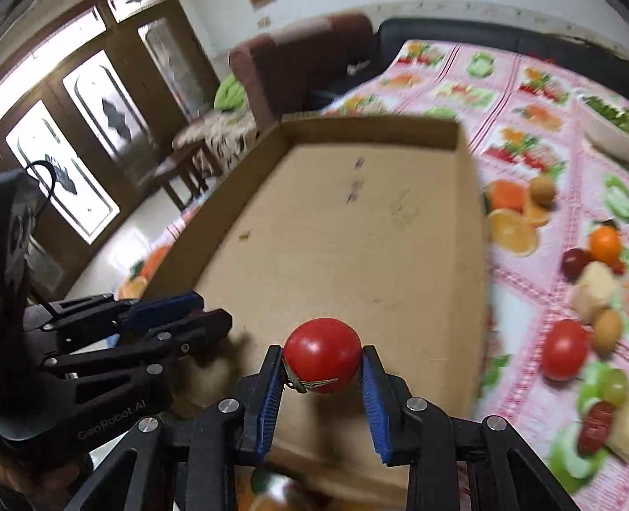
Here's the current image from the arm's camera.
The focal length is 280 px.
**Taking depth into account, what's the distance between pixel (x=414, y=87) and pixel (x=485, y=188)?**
278 mm.

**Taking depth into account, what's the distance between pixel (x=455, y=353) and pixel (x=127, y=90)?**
3200 mm.

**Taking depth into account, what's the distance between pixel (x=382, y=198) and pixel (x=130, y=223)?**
2950 mm.

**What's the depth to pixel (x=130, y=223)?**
2395 mm.

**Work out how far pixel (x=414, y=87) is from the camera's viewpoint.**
373 mm.

